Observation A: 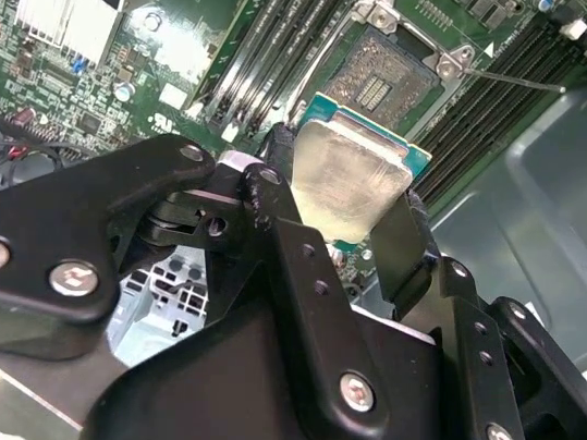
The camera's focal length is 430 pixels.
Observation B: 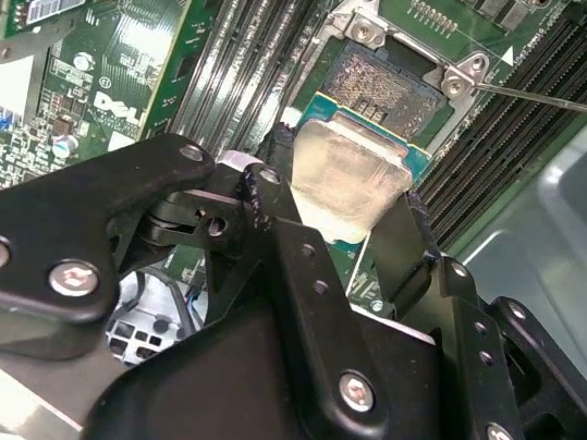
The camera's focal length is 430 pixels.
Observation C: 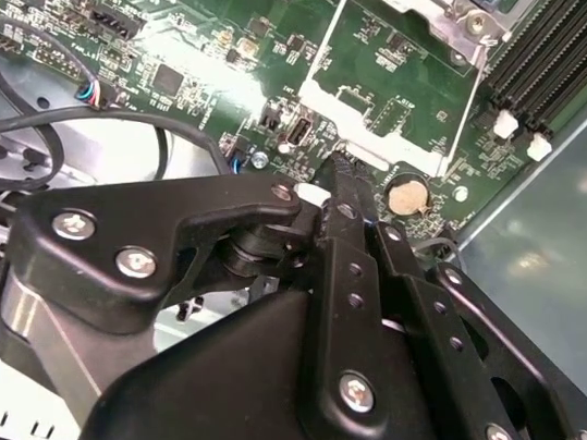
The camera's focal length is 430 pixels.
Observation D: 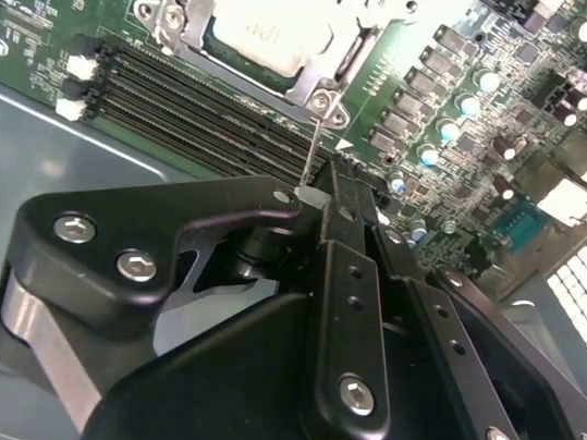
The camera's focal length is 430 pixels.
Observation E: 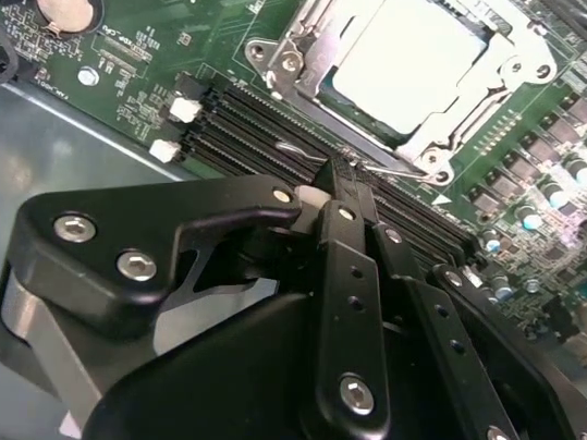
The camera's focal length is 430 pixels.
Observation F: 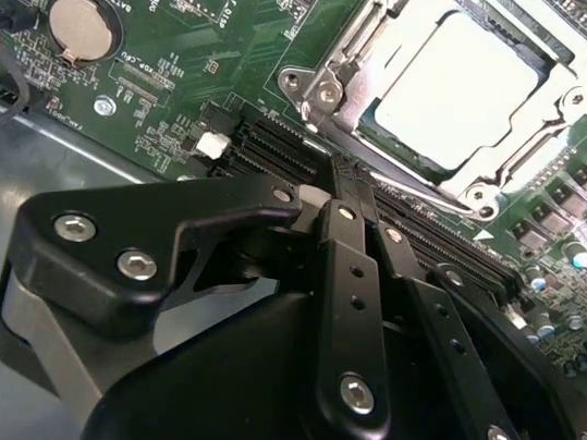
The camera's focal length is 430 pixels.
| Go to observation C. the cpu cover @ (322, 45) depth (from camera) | 0.17 m |
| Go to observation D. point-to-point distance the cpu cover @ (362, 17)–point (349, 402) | 0.15 m |
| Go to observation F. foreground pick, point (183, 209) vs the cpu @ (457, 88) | point (183, 209) |
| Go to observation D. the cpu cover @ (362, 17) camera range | 0.17 m |
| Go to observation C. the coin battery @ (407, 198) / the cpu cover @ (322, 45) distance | 0.08 m |
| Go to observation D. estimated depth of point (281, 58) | 0.18 m |
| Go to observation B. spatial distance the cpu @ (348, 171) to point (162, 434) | 0.11 m |
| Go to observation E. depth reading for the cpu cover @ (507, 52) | 0.15 m |
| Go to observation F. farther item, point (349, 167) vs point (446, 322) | point (349, 167) |
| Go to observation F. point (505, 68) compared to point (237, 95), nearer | point (505, 68) |
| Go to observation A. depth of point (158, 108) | 0.26 m |
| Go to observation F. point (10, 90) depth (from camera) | 0.15 m |
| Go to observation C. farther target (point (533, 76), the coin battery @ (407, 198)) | the coin battery @ (407, 198) |
